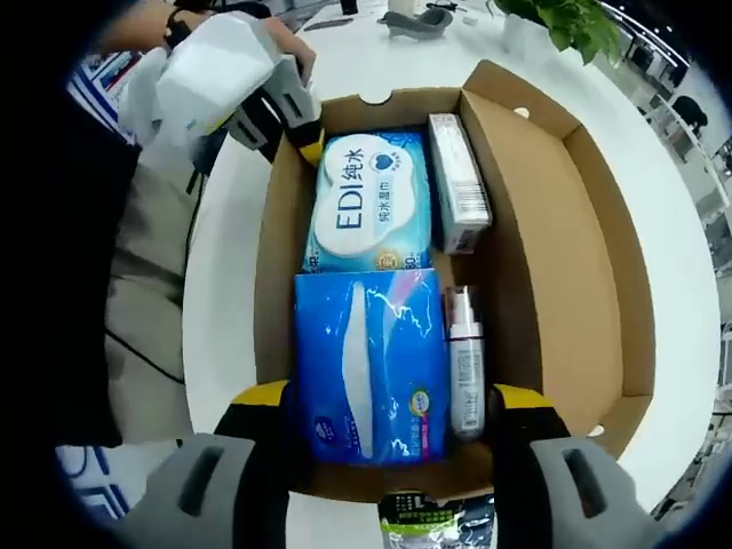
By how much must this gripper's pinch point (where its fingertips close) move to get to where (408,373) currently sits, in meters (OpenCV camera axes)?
(0.003, 0.002, 0.010)

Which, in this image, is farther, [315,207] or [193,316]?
[193,316]

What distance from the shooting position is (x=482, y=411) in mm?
146

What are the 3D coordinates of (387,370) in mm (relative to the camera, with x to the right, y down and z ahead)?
(1, 54, 137)

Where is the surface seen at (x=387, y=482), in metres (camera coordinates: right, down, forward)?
(0.001, 0.121, 0.106)

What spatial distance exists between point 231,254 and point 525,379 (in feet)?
0.96

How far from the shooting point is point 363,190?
0.544ft

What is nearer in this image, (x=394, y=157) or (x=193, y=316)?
(x=394, y=157)

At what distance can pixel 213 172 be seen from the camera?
0.895 ft

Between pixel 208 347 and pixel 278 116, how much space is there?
24.3 cm

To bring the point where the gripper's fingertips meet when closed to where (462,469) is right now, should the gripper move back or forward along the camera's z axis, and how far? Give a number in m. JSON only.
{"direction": "back", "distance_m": 0.019}

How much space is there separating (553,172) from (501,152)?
0.224 ft

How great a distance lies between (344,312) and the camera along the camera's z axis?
0.15 meters

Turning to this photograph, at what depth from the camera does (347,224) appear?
161 mm

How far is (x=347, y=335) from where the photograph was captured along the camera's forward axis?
145mm

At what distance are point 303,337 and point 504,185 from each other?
160 mm

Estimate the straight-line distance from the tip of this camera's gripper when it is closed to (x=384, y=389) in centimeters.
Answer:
1.7

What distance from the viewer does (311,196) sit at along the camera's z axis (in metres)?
0.21

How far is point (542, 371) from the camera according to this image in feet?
0.32

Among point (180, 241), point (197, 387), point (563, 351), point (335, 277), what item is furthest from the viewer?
point (180, 241)

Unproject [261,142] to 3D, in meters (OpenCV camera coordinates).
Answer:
(-0.106, -0.117, 0.161)

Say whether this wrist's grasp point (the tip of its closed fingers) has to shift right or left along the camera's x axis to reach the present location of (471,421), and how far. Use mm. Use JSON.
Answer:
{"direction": "right", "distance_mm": 52}

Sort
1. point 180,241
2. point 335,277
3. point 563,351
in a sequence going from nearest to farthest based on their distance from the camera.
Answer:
point 563,351 → point 335,277 → point 180,241

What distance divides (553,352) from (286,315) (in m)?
0.17

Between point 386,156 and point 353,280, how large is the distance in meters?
0.10

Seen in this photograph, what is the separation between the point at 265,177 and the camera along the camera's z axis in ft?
0.83

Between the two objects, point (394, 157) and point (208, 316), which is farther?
point (208, 316)
